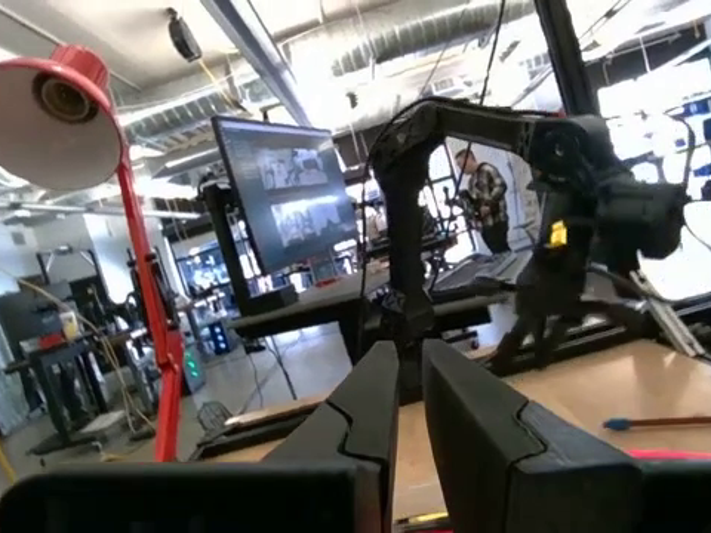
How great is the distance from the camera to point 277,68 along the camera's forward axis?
3.79 m

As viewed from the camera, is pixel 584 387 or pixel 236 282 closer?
pixel 584 387

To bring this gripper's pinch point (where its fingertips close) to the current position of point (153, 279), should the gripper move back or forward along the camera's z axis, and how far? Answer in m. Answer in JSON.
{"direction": "forward", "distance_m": 0.407}

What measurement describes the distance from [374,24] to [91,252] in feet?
12.29

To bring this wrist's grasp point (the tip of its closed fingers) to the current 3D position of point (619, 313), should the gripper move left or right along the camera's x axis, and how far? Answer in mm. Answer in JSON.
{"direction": "right", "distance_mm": 265}

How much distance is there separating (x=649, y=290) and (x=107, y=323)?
5.16m

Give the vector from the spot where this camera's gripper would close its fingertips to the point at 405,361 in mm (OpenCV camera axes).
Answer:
(69, 134, 666)

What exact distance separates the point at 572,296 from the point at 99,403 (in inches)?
201.64

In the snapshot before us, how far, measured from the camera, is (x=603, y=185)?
0.47 metres

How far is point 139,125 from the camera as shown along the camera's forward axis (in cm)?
448.2

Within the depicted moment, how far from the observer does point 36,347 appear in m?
4.31

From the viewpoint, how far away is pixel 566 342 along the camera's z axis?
0.80 meters

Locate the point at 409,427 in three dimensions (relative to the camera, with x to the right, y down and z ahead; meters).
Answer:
(0.079, 0.235, 0.696)

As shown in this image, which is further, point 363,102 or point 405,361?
point 363,102

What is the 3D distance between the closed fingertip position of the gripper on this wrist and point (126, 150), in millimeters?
496

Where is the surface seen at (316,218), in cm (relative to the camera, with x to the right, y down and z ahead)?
(-13.3, -16.4, 164.4)

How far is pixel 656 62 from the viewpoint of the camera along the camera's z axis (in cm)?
495.6

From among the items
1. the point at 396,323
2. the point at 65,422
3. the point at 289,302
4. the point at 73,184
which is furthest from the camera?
the point at 65,422

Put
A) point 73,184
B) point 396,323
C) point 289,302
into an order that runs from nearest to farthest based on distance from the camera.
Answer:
point 73,184 → point 396,323 → point 289,302

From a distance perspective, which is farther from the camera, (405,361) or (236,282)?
(236,282)

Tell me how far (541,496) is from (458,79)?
18.445ft

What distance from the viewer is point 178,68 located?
164.45 inches

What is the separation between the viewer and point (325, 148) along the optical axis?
71.55 inches

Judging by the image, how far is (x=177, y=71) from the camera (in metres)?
4.21

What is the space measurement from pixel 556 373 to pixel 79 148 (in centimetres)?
68.5

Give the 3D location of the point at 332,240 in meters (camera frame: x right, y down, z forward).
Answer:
(-0.082, -0.092, 1.721)

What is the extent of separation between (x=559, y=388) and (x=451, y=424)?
0.66 metres
